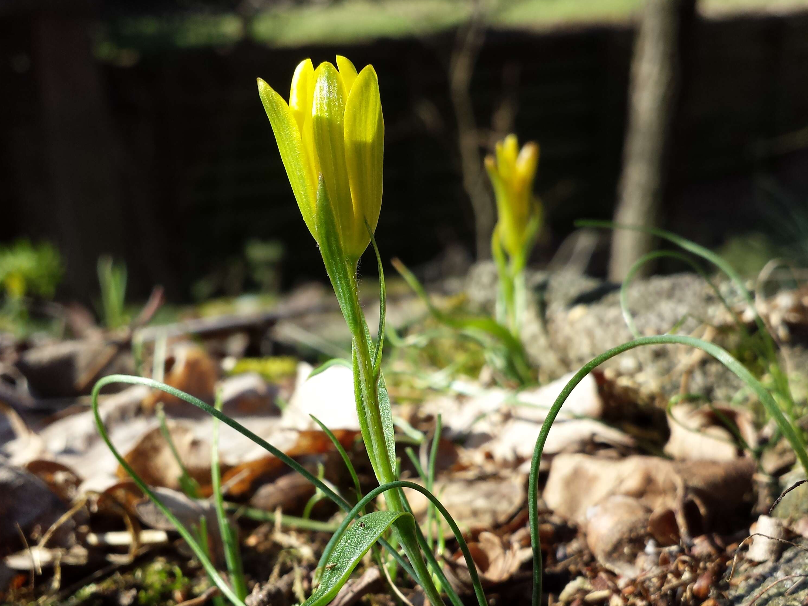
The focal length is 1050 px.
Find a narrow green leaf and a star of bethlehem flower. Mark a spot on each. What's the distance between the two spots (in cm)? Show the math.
Narrow green leaf: pixel (314, 604), depth ≈ 7.9 cm
Star of bethlehem flower: pixel (333, 147), depth ≈ 8.7 cm
Offset across the image ≈ 3.6 cm
Depth offset = 8.7 − 7.9 = 0.8 cm
Straight-line distance = √(offset across the image² + depth offset²) = √(3.6² + 0.8²) = 3.7 cm
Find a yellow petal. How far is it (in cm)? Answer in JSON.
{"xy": [332, 146], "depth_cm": 8.7}
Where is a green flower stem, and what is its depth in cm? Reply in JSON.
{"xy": [382, 441], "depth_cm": 9.3}
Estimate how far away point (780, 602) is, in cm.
10.7
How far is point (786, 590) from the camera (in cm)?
10.8
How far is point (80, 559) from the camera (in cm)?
13.1
